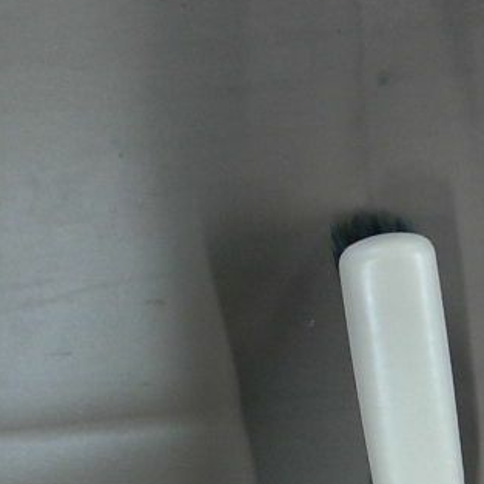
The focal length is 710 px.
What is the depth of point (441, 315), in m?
0.284
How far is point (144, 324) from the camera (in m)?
0.335
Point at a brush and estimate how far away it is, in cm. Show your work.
Position in the image: (389, 268)
Opposite edges: (368, 460), (459, 445)
Apparent size = sqrt((459 - 368)**2 + (460 - 445)**2) = 92 px
Physical size ~ 3.8 cm
Distance = focal length * physical size / apparent size = 710 * 3.8 / 92 = 29.3 cm
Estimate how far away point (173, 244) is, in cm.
32.7
